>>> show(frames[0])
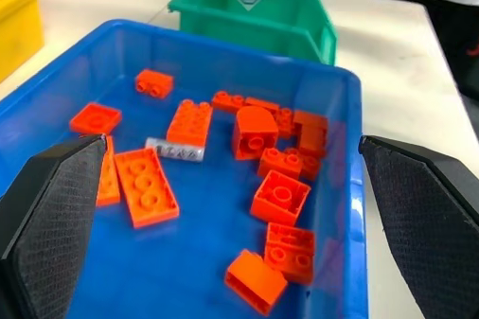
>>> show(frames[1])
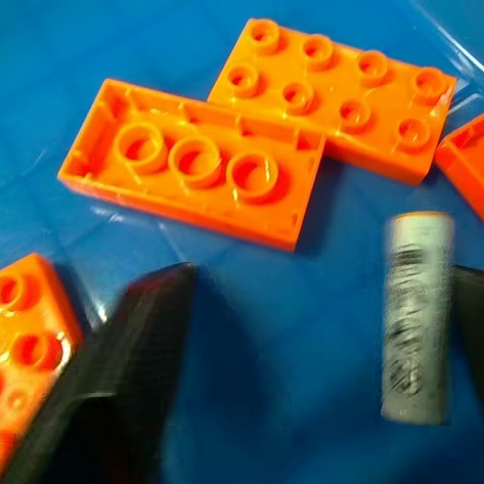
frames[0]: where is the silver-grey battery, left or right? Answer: left
